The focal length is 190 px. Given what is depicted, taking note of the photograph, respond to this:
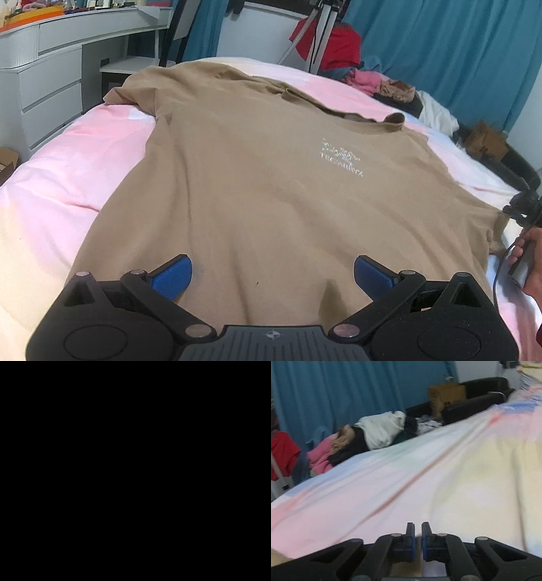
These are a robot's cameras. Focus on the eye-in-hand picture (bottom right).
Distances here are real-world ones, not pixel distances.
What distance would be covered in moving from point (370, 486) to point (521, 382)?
1145 mm

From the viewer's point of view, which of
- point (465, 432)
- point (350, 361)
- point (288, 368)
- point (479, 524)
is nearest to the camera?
point (479, 524)

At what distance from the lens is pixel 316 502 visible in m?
0.290

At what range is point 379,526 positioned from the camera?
215mm

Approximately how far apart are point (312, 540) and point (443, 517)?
0.557ft

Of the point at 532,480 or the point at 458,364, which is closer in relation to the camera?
the point at 532,480

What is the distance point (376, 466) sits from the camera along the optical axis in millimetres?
365

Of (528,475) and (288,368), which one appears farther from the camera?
(288,368)

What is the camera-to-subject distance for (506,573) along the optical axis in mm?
52

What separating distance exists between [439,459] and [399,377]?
1.343 meters

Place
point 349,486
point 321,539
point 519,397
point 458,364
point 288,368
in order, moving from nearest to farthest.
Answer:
point 321,539
point 349,486
point 519,397
point 288,368
point 458,364

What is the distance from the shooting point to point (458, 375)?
163.3 centimetres

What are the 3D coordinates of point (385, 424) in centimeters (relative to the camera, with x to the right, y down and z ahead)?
(-11.8, -25.7, 101.3)

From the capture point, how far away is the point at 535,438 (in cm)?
29.2

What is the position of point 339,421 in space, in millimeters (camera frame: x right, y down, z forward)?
(-514, -391, 1348)

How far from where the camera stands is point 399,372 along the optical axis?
140.8 cm

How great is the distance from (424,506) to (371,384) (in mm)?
1389

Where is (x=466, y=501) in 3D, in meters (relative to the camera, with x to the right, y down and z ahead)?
(0.071, 0.035, 0.210)

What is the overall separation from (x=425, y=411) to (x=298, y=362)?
113.8 centimetres

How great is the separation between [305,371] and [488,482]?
1458 mm

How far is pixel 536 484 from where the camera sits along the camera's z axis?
0.190m

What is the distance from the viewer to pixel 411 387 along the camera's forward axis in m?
1.487

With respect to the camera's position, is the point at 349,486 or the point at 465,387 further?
the point at 465,387
